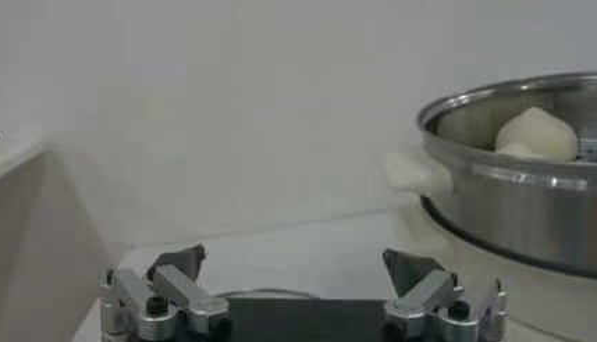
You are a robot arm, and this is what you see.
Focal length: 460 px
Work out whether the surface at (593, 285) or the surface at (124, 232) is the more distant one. The surface at (124, 232) is further.
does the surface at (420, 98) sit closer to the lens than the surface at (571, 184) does no
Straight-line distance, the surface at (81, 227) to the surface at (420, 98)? 57.0 cm or so.
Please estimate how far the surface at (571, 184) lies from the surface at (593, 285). The distance is about 6.4 cm.
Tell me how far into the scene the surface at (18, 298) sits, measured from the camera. Roughly 76.6 cm.
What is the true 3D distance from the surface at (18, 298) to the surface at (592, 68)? Looks like 98.2 cm.
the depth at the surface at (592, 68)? The depth is 67.7 cm.
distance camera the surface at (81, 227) It's roughly 73.0 cm from the lens.
